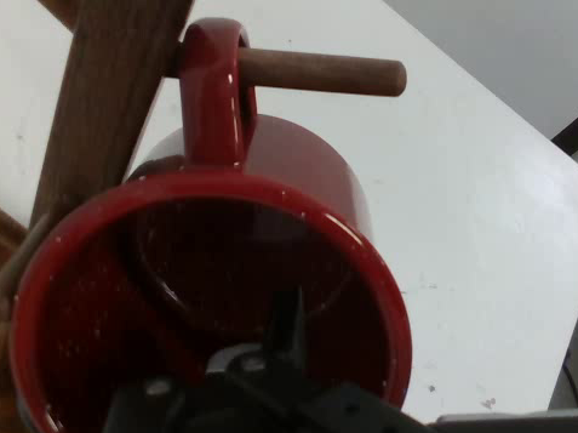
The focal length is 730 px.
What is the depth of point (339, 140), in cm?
57.2
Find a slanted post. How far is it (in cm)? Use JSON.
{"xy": [122, 68], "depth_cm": 18.9}
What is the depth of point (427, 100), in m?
0.642
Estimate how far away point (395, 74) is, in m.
0.182
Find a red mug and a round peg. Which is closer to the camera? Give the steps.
Red mug: at (213, 298), depth ~ 25.5 cm
Round peg: at (328, 73), depth ~ 18.6 cm
Comparison: 18.6 < 25.5
Closer: round peg
